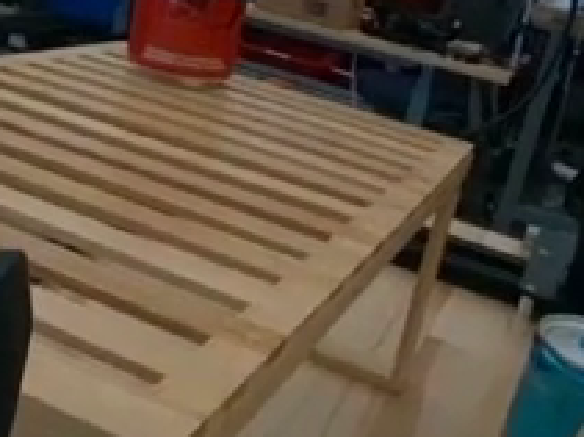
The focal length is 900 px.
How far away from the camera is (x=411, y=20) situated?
306.6cm

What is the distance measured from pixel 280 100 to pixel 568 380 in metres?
0.252

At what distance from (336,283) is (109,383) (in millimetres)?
107

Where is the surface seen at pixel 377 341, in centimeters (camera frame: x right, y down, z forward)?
(6.2, 8.8, 66.0)

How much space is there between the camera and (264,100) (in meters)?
0.537

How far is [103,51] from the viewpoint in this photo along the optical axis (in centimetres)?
57.3

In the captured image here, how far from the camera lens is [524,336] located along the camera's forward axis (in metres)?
0.728

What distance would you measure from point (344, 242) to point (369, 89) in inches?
120.10

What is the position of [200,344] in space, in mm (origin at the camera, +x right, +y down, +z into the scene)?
(-25, 34, 249)

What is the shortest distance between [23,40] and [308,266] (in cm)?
325.6

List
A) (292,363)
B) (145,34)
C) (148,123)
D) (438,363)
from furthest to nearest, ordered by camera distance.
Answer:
(438,363) > (145,34) > (148,123) > (292,363)

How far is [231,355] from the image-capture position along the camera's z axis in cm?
24.0

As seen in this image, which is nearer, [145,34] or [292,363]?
[292,363]

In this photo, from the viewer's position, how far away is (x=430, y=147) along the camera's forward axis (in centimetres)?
52.1

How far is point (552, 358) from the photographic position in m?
0.380

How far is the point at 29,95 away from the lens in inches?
16.96

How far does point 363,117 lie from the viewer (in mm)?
551

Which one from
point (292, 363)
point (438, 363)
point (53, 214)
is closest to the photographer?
point (292, 363)

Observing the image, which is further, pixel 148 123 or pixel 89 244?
pixel 148 123

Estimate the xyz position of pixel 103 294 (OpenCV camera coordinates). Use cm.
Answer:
(-5.4, 2.2, 25.9)

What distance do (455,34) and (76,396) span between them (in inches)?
115.26

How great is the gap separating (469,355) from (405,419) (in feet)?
0.408

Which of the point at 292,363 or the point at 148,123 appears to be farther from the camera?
the point at 148,123
